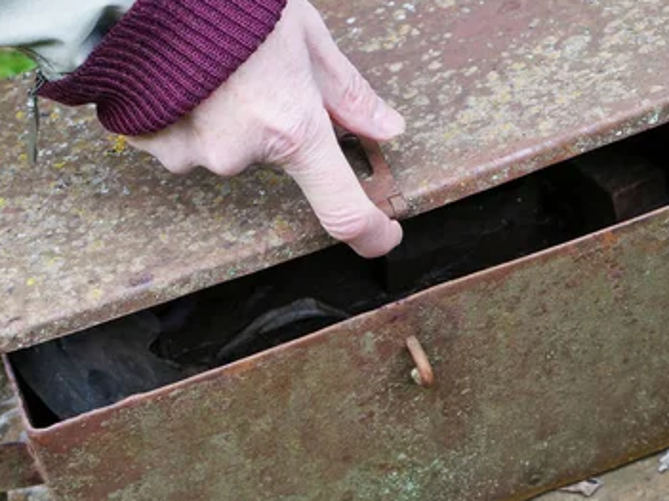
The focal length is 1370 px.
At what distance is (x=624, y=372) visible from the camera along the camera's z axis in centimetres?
165

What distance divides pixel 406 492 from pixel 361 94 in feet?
1.66

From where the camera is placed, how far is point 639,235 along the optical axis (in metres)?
1.51

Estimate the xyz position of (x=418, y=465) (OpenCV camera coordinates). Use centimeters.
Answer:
(10, 26, 164)

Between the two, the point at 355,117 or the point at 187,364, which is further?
the point at 187,364

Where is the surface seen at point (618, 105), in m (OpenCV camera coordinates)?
(0.32, -0.16, 1.51)

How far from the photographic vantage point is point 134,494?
1.50m

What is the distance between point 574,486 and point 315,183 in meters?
0.60

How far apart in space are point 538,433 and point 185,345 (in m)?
0.47

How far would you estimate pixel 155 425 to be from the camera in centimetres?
145

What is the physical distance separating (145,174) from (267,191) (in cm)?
16

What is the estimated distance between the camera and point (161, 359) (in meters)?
1.73

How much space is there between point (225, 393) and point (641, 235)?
491mm

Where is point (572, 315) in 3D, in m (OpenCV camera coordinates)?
(0.27, 0.07, 1.56)

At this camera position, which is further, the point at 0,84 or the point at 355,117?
the point at 0,84

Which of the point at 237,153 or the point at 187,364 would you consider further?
the point at 187,364

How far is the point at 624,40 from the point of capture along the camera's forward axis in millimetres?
1593

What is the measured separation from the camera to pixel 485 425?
163 cm

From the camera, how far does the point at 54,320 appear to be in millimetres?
1423

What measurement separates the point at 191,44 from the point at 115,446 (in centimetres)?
44

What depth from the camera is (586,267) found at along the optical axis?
4.97 feet
